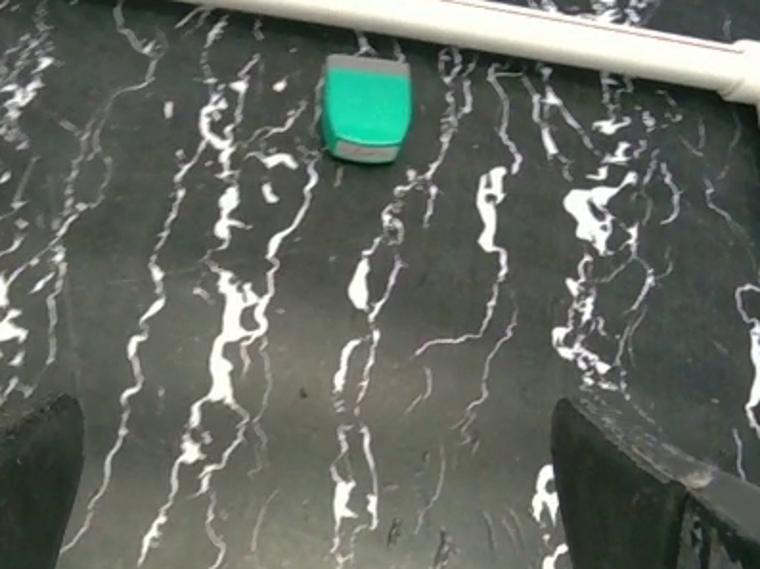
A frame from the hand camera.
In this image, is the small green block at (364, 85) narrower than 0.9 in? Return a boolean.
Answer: False
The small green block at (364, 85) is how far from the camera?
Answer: 41.3 cm.
